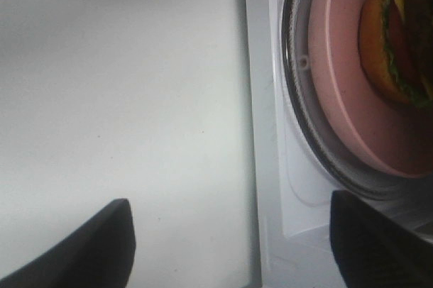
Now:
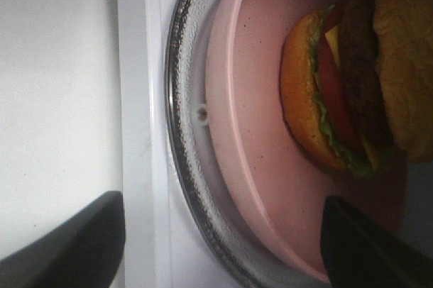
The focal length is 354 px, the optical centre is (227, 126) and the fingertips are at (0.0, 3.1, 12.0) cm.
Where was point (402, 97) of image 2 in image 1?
out of view
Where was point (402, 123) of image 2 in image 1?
out of view
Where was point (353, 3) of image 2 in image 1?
out of view
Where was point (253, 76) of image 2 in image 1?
[339, 34]
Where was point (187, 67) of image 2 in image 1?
[294, 29]
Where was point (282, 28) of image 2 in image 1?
out of view
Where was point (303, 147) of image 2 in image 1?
[375, 86]
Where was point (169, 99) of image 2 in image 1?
[285, 52]
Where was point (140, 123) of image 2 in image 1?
[265, 67]
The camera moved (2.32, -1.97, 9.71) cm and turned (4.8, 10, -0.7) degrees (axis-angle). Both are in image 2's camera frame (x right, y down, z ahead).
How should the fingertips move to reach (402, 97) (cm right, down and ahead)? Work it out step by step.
In image 1: out of view, so can't triangulate
Depth by eye ≈ 17.5 cm
Right of the camera = (x - centre x) * depth / focal length = (402 - 227) * 17.5 / 354 = 8.7 cm
Down from the camera = (y - centre y) * depth / focal length = (97 - 126) * 17.5 / 354 = -1.4 cm
From the fingertips = (right, down, depth) - fingertips = (8.7, -1.4, 17.5) - (0.0, 3.1, 12.0) = (8.7, -4.5, 5.5) cm
Would closing now pinch that exact spot? no
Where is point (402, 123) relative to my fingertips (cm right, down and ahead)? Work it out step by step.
In image 1: out of view, so can't triangulate
Depth by eye ≈ 18.0 cm
Right of the camera = (x - centre x) * depth / focal length = (402 - 227) * 18.0 / 354 = 8.9 cm
Down from the camera = (y - centre y) * depth / focal length = (123 - 126) * 18.0 / 354 = -0.2 cm
From the fingertips = (right, down, depth) - fingertips = (8.9, -0.2, 18.0) - (0.0, 3.1, 12.0) = (8.9, -3.3, 6.0) cm
Would closing now pinch that exact spot? no
